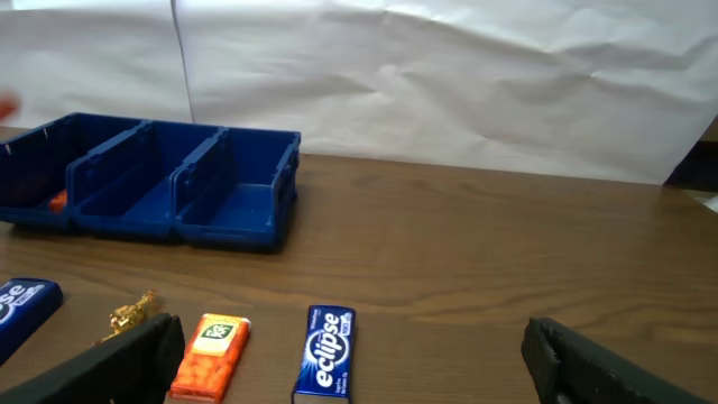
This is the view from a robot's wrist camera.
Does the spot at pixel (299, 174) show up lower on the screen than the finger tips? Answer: No
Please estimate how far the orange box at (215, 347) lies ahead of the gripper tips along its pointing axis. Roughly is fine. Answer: 11 cm
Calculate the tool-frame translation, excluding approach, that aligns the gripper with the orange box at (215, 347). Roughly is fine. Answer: Left 10 cm; down 14 cm
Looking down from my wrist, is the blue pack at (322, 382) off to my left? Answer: Yes
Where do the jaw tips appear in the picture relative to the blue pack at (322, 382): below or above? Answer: Above
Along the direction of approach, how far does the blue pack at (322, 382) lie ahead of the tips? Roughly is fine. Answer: 8 cm
